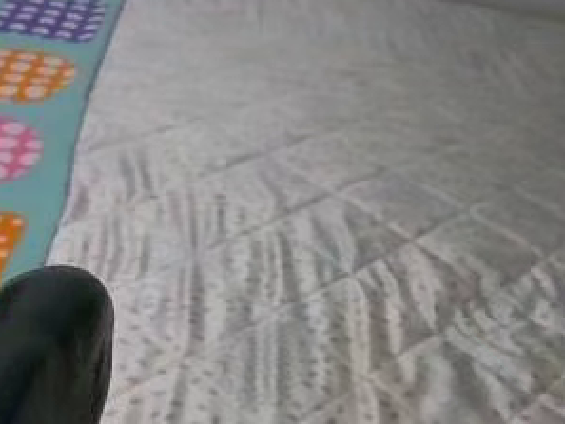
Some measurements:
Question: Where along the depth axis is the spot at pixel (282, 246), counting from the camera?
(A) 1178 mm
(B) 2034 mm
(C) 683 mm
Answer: (C)

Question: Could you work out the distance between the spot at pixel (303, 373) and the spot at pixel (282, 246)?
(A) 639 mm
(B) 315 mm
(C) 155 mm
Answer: (C)

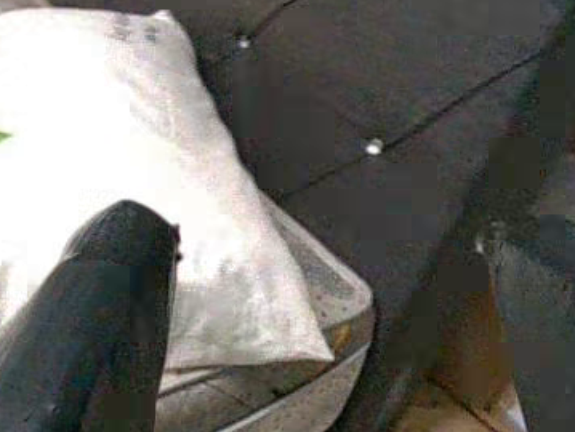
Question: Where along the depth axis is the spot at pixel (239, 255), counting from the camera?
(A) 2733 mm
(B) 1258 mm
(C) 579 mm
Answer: (C)

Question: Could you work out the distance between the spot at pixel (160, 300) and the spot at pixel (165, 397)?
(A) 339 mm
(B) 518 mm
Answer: (B)

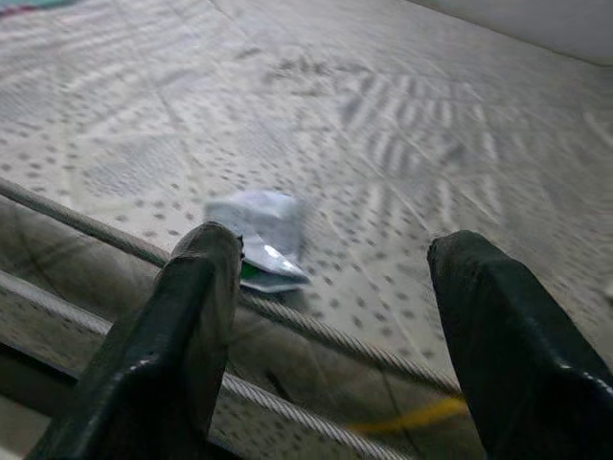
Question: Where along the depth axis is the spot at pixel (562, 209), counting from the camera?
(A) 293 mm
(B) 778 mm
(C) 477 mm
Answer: (C)

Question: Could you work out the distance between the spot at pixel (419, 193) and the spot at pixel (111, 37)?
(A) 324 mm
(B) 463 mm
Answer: (B)

